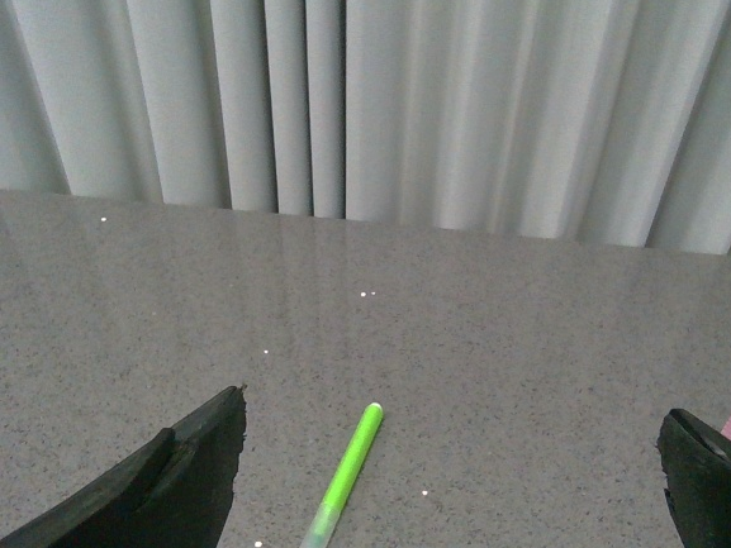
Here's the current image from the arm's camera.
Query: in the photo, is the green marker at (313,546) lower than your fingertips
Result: yes
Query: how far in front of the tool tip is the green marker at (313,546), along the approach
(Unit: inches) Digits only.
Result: 4.7
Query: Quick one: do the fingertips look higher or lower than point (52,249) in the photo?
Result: lower
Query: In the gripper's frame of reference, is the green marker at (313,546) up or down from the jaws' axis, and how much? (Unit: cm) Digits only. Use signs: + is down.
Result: 22.1
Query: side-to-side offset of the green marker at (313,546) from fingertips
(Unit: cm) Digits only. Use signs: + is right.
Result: -6.6
